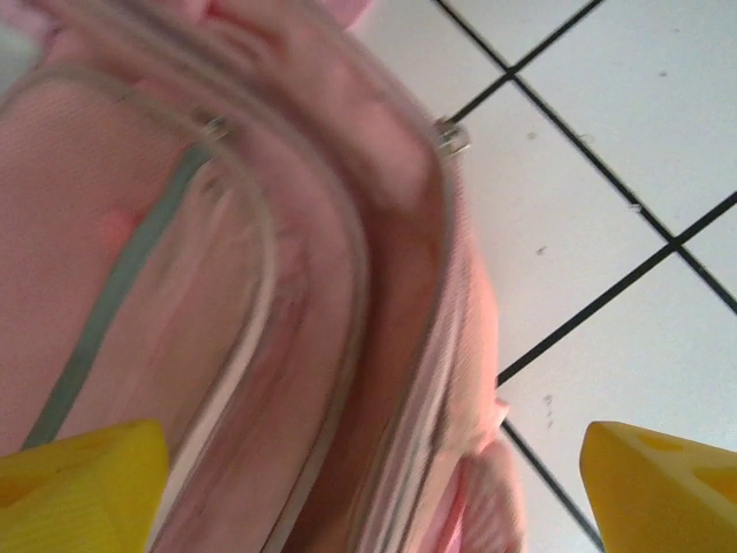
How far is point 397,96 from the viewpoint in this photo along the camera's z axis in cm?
13.6

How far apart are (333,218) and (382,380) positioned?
5.5 centimetres

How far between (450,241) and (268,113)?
0.079 meters

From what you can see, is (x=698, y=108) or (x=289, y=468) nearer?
(x=289, y=468)

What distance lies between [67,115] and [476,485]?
0.636 feet

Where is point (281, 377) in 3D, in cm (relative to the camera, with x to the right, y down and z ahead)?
(-2.8, 3.3, 15.1)

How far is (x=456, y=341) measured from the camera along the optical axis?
12.6 cm

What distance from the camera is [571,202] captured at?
192 millimetres

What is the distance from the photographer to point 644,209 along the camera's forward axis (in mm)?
186

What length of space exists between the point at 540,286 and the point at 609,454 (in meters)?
0.116

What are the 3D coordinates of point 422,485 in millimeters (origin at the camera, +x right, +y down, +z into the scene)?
(15, 57, 125)

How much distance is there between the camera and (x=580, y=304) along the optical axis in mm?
188

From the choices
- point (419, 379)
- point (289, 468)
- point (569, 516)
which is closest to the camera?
point (419, 379)

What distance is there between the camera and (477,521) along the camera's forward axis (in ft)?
0.414

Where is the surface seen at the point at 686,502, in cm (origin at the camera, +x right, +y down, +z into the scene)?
(4.5, 3.2, 6.4)

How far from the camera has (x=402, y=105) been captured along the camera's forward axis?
0.136 m

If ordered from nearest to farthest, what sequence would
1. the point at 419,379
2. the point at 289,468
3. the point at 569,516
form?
the point at 419,379 → the point at 289,468 → the point at 569,516

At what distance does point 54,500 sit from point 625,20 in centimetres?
24.7

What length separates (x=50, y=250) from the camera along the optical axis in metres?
0.171

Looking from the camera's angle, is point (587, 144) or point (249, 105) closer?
point (249, 105)

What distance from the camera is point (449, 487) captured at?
128 mm

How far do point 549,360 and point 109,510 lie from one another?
0.165 m

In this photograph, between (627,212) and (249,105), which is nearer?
(249,105)
